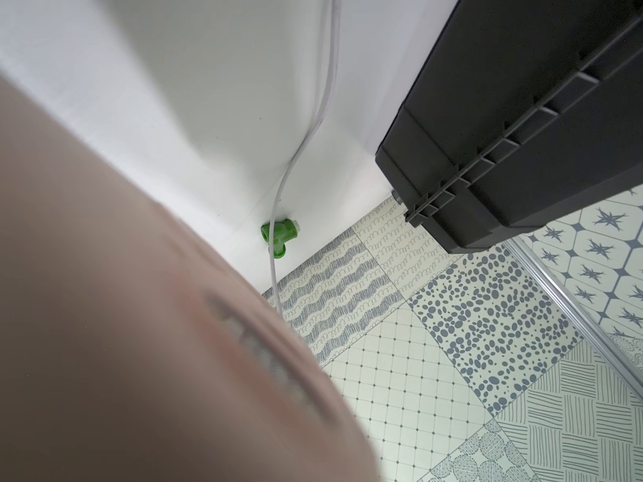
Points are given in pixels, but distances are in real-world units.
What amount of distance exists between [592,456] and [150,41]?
1107 mm

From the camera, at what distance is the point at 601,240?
1.965 ft

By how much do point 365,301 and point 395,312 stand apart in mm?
88

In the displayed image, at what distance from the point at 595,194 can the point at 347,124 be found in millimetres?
196

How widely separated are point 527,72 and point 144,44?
0.226m

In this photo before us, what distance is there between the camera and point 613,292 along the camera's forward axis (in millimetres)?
652

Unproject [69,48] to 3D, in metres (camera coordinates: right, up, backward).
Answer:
(-0.086, 0.061, -0.084)

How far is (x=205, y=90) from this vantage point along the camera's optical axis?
0.428 ft

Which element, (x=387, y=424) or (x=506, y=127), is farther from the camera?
(x=387, y=424)

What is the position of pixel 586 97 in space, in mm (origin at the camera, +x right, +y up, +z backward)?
(159, 82, -173)

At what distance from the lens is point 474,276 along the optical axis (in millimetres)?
804

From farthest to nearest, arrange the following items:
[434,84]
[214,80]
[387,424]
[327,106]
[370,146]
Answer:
[387,424], [370,146], [434,84], [327,106], [214,80]

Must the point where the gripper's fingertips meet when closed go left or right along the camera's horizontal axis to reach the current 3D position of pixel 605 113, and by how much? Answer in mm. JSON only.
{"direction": "right", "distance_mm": 177}

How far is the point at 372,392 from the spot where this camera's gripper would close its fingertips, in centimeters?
75.4

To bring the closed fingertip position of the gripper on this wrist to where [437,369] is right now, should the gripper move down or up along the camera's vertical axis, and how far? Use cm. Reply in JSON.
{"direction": "down", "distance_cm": 27.5}

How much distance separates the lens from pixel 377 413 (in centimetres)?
74.5

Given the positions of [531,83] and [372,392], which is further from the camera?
[372,392]

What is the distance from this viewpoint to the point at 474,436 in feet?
2.395

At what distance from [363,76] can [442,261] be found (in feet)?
2.308

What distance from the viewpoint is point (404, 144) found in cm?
32.8

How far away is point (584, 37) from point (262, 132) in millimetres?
189

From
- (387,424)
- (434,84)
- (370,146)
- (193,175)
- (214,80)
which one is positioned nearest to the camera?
(214,80)

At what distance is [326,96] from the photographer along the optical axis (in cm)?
19.8

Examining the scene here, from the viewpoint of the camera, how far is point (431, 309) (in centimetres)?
79.0

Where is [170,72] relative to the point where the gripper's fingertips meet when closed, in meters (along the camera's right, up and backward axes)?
(-0.059, 0.117, -0.016)

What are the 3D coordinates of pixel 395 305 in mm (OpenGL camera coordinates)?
(207, -170, -793)
